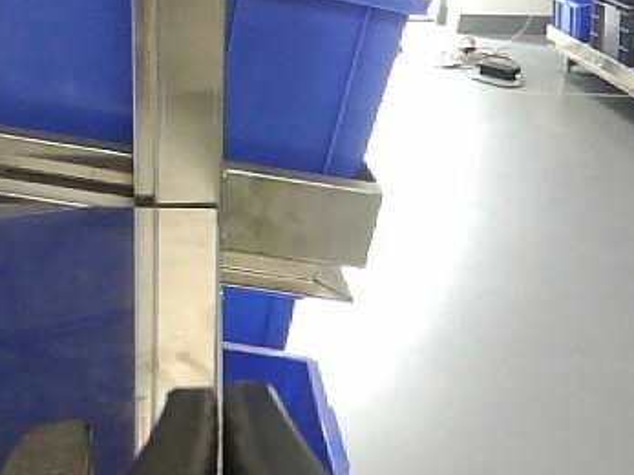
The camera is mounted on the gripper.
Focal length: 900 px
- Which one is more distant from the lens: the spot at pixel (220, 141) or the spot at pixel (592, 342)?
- Farther: the spot at pixel (592, 342)
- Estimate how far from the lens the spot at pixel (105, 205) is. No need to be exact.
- I'd estimate 64 centimetres.
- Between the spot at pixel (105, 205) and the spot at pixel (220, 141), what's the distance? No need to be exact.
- Straight line: 10 centimetres.
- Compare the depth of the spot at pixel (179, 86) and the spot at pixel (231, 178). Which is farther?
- Farther: the spot at pixel (231, 178)
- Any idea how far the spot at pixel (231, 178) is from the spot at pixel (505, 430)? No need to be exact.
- Best guess: 140 centimetres.
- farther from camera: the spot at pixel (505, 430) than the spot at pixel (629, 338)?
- No.
